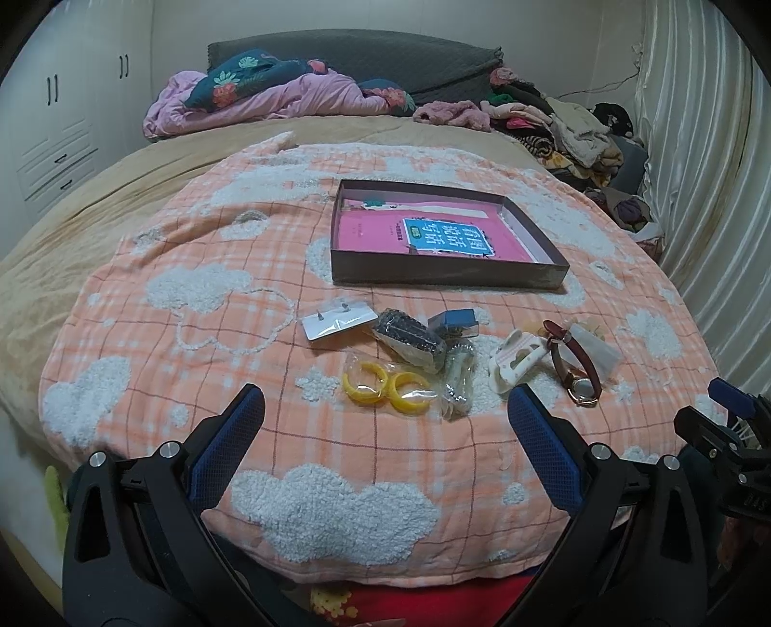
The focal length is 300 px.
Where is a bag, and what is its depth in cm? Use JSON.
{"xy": [385, 388], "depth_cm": 22.9}
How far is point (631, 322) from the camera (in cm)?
32.1
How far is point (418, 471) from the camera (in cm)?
19.4
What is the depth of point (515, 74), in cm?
144.3
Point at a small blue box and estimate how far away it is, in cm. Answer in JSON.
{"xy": [454, 320], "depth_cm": 24.2}
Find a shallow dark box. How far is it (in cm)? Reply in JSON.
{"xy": [446, 278], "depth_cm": 32.6}
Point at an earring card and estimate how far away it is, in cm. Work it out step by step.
Position in the image: (337, 321)
Opposite edges: (304, 329), (370, 307)
Size in pixels = sqrt((370 - 304)^2 + (329 - 307)^2) = 70 px
Physical size: about 6.4 cm
Distance from the camera = focal length * physical size / size in pixels = 300 * 6.4 / 70 = 27.4 cm
